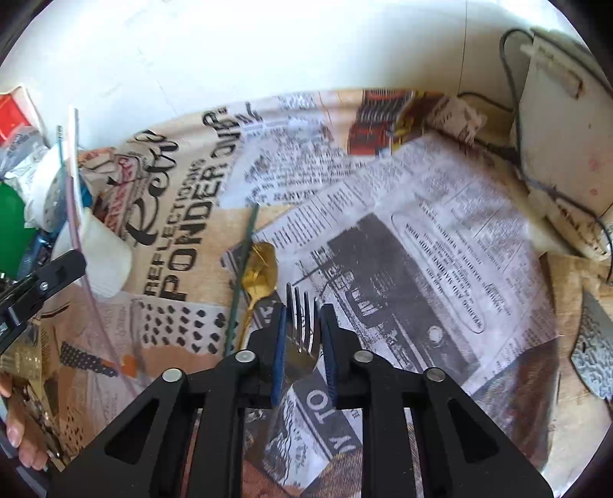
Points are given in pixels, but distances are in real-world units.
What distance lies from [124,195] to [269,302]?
352 millimetres

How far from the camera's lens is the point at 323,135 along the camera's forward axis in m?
0.280

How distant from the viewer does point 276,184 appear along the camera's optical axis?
0.835 ft

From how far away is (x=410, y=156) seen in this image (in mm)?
238

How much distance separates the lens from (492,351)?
0.132 m

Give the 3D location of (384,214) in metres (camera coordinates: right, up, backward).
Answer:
(0.079, 0.036, -0.208)

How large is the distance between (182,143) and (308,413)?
1.354ft

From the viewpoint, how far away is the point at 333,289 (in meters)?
0.185

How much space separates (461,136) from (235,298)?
0.312 metres

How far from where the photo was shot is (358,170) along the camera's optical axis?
241 mm

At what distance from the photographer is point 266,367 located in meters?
0.073

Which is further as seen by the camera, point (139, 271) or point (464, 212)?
point (139, 271)

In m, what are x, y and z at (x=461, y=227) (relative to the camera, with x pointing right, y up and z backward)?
(0.154, 0.024, -0.186)

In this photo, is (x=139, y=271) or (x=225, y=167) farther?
(x=225, y=167)

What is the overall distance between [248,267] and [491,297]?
0.713 feet

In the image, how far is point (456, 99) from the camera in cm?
20.1

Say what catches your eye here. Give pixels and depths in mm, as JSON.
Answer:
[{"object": "silver fork", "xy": [301, 337], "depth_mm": 175}, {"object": "gold spoon", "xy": [263, 270], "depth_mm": 196}, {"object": "desk", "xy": [402, 268], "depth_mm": 182}]

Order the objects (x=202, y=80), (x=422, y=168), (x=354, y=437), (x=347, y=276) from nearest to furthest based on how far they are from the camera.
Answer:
(x=354, y=437) → (x=347, y=276) → (x=422, y=168) → (x=202, y=80)
